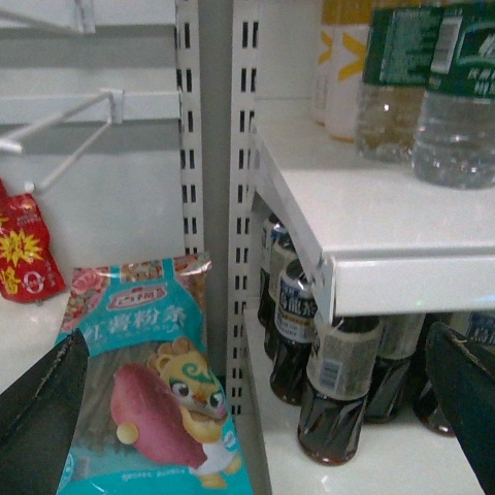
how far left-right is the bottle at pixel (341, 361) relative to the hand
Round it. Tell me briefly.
Around 10 centimeters to the right.
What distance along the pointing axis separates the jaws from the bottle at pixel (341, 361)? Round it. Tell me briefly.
Around 19 centimeters forward.
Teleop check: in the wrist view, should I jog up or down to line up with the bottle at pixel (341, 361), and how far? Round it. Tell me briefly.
19 centimeters down in the tool frame.
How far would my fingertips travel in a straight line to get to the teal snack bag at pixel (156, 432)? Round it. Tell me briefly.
29 centimeters.
